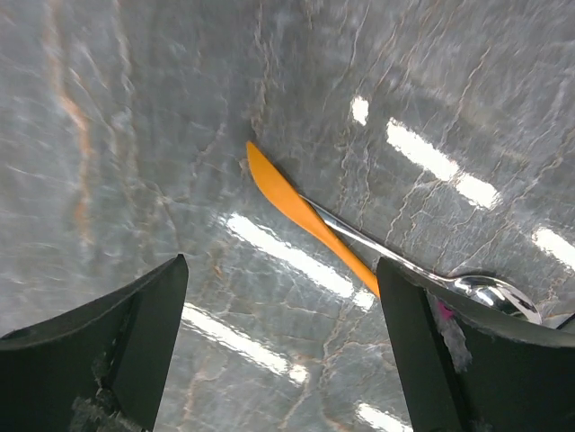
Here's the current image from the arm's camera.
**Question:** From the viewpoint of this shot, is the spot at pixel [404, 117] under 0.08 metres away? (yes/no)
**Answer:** no

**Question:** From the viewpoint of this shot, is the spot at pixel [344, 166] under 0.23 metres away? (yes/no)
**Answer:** yes

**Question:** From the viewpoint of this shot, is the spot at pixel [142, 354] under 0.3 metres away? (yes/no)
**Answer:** yes

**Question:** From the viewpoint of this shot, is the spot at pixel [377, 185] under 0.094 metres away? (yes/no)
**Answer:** no

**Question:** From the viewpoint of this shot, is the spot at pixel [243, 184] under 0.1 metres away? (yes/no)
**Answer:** no

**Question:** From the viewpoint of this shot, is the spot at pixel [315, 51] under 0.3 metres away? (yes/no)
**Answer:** yes

